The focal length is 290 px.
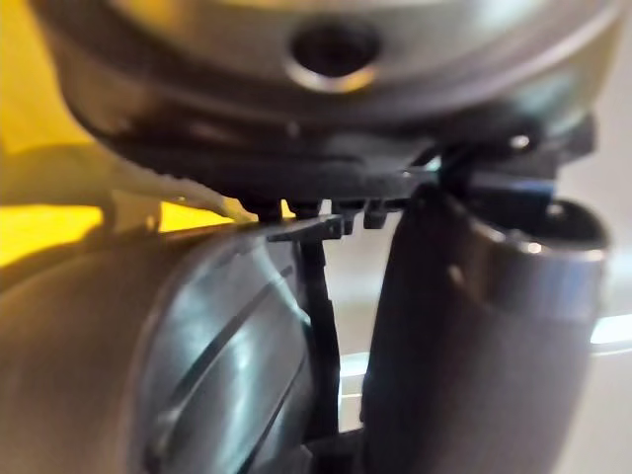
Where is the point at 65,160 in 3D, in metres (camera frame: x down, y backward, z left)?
(-0.020, -0.063, 0.057)

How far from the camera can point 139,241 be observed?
63 millimetres

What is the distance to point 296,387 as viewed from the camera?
9.1 cm

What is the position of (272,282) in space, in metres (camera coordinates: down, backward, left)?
(0.009, -0.090, 0.018)

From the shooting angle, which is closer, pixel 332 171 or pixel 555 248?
pixel 555 248

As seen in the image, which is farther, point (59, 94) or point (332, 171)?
point (332, 171)

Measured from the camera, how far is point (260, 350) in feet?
0.25

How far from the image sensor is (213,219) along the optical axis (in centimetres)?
8.4

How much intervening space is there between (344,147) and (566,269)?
40 mm

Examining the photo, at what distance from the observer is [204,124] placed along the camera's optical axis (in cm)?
5.1

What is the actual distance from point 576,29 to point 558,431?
6.5cm

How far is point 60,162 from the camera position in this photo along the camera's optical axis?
0.06 meters

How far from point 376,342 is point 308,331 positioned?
0.04 metres

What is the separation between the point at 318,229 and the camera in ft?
0.32

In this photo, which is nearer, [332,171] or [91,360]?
[91,360]

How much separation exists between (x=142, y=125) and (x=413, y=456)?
8.0 centimetres

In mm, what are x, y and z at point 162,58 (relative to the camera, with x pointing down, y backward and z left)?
(-25, -38, 22)

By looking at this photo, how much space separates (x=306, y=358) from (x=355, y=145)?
72 mm

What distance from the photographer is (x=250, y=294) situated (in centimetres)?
7.8

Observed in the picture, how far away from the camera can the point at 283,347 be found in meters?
0.09

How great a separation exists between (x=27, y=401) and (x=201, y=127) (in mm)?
48
